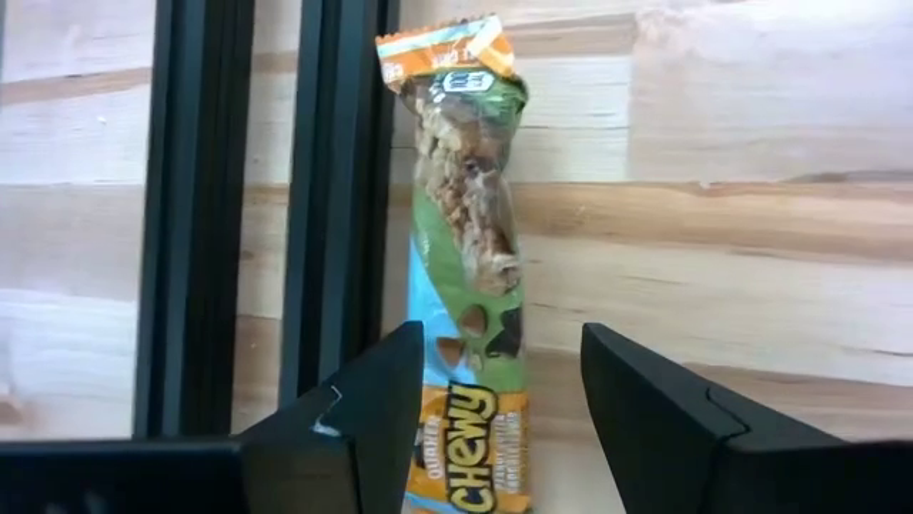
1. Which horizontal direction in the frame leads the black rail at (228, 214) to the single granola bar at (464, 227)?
right
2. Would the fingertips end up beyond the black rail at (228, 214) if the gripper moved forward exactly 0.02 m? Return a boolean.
false
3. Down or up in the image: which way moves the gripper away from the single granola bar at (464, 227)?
down
